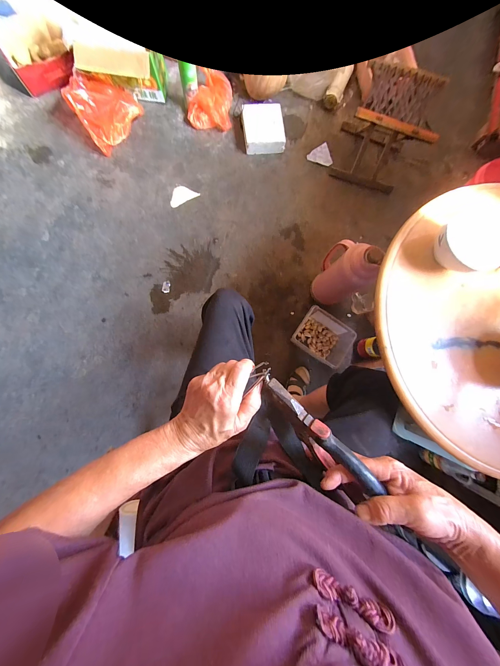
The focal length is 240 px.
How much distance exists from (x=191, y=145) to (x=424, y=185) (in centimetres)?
99.5

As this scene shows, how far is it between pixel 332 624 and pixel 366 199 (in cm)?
123.7

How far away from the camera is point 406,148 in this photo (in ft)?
3.526

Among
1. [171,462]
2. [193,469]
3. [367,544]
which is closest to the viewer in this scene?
[367,544]

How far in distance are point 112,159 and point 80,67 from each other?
0.268m

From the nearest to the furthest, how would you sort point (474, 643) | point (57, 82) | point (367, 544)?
1. point (474, 643)
2. point (367, 544)
3. point (57, 82)

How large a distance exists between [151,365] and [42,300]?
47.4cm

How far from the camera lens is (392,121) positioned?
75.2 centimetres

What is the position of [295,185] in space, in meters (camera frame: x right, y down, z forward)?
(0.193, -0.635, 1.018)

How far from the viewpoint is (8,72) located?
903 millimetres

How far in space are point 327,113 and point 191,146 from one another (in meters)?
0.607

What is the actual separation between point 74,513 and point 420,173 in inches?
58.04

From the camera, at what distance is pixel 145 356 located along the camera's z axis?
0.927m

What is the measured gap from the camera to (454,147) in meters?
1.070

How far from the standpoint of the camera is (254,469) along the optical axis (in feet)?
0.934

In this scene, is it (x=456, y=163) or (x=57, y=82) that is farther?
(x=456, y=163)

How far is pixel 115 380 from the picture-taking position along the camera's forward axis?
0.903m

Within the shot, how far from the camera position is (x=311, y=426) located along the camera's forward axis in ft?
0.855

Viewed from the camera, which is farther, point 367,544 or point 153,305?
point 153,305

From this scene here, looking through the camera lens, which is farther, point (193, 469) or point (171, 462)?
point (193, 469)

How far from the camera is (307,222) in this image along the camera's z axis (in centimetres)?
100.8

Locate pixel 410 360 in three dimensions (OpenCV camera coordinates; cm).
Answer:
(31.1, 5.2, 47.0)

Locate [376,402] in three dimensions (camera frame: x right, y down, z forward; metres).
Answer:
(0.293, 0.160, 0.564)
